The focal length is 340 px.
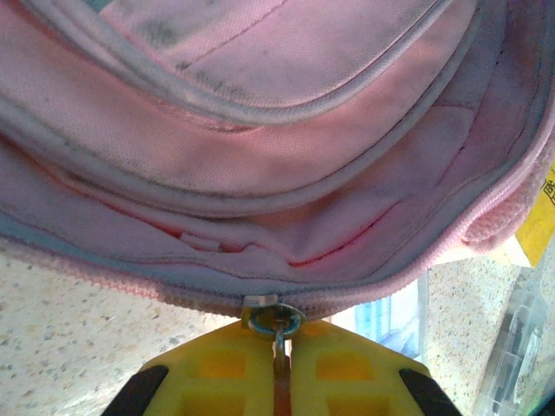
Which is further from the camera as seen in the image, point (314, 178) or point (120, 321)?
point (120, 321)

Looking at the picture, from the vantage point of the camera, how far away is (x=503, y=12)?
5.88 inches

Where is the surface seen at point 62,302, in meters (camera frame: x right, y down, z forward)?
(-0.090, 0.040, 0.141)

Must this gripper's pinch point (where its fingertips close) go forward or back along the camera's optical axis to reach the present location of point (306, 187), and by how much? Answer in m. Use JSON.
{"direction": "forward", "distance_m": 0.023}

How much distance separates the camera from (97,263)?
9.2cm

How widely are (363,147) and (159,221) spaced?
75 mm

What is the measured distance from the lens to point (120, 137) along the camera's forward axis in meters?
0.093

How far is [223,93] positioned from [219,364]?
72 mm

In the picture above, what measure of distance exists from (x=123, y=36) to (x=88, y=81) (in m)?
0.015

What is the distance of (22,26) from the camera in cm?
8.3

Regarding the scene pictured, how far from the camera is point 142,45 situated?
0.300ft

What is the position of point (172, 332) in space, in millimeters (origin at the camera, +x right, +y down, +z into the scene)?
(-52, 61, 165)

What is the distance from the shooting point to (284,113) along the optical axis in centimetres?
10.2

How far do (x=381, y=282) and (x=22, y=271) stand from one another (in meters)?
0.137

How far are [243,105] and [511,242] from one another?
299 millimetres

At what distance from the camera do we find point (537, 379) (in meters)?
0.364

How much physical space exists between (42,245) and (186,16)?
0.074 m

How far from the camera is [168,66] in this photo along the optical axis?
9.4 centimetres

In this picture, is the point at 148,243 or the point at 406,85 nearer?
the point at 148,243

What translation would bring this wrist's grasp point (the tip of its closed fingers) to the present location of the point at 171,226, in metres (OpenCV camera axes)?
(-0.034, -0.028, 0.012)

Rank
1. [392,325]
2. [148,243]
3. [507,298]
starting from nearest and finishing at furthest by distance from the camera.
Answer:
[148,243]
[392,325]
[507,298]

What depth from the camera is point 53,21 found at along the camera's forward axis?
84 mm

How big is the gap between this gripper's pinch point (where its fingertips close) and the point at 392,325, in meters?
0.171

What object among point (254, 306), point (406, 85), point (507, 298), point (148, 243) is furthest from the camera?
point (507, 298)

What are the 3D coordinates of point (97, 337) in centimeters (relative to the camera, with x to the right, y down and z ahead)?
(-8.0, 5.8, 14.8)

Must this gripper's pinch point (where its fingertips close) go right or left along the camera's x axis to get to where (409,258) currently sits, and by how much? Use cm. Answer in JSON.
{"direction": "right", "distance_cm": 3.5}

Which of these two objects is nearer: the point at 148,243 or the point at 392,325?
the point at 148,243
